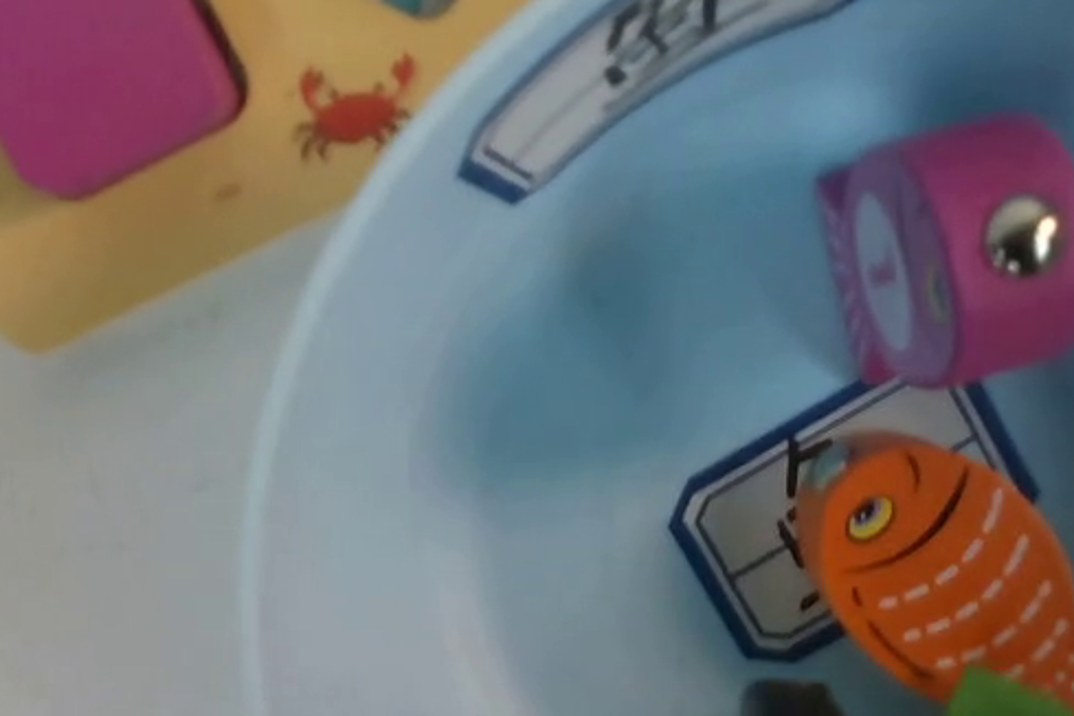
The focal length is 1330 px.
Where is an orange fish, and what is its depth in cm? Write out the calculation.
Pixel: (943, 572)
Edges: (876, 660), (1037, 514)
Size in the image = √((1037 − 876)² + (660 − 514)²) = 217 px
Actual size ≈ 2.4 cm
Distance = focal length × actual size / size in the image = 1330 × 2.4 / 217 = 14.7 cm
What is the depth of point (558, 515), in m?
0.16
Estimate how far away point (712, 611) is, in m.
0.17
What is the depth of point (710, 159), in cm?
15.4
